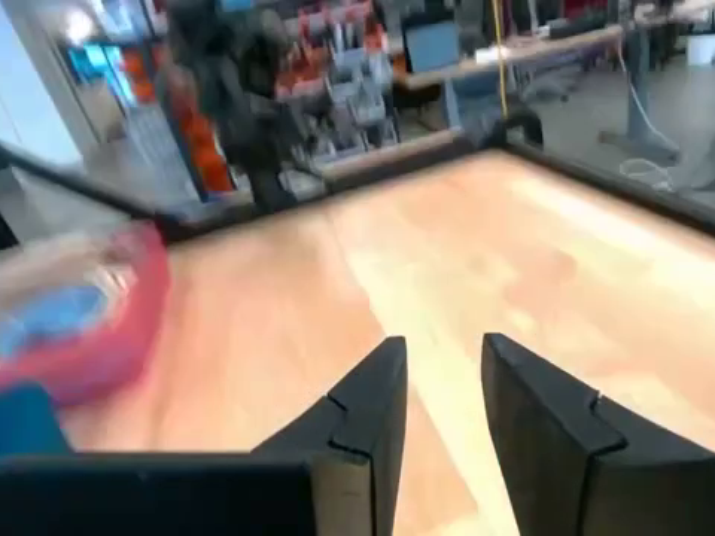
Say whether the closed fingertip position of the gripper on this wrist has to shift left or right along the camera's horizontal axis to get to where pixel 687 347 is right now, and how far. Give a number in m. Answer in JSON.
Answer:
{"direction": "right", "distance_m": 0.204}

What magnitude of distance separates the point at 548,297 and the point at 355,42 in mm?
2102

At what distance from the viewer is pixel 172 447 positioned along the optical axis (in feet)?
1.161

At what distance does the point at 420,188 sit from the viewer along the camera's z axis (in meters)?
0.698

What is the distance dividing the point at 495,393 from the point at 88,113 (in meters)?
5.530

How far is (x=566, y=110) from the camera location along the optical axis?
403.4cm

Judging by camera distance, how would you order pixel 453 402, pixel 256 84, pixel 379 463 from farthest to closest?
pixel 256 84
pixel 453 402
pixel 379 463

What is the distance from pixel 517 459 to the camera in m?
0.079

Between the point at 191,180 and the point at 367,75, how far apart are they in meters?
1.242

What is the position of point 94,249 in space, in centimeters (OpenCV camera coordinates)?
(-27.2, -1.9, 51.7)

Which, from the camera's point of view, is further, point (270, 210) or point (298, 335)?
point (270, 210)

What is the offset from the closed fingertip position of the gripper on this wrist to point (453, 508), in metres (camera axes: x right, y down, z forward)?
(0.033, 0.111, 0.145)

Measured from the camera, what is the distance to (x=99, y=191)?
682 mm

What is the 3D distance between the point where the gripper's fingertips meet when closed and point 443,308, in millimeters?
317

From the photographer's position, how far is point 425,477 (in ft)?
0.903

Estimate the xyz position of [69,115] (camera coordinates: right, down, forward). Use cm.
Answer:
(-270.1, -143.9, 470.1)

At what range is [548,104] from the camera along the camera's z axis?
14.389ft

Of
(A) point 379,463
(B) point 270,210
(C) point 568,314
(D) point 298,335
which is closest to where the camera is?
(A) point 379,463

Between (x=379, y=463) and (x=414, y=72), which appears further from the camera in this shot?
(x=414, y=72)

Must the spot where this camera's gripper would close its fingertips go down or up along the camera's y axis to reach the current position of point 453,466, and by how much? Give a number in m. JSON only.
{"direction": "down", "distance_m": 0.098}

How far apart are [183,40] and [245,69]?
72 mm

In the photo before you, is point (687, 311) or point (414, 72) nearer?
point (687, 311)

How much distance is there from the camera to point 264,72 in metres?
0.537

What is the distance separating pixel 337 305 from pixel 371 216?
21.6 centimetres

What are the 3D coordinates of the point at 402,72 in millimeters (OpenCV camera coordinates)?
(228, -964, 2343)

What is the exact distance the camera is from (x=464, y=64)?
91.38 inches

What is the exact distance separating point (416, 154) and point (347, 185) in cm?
13.6
